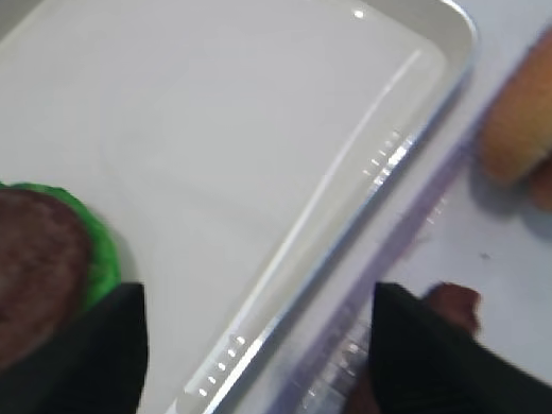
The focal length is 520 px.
fingertips to the patty near x=5, y=253 under 7.3 centimeters? Answer: no
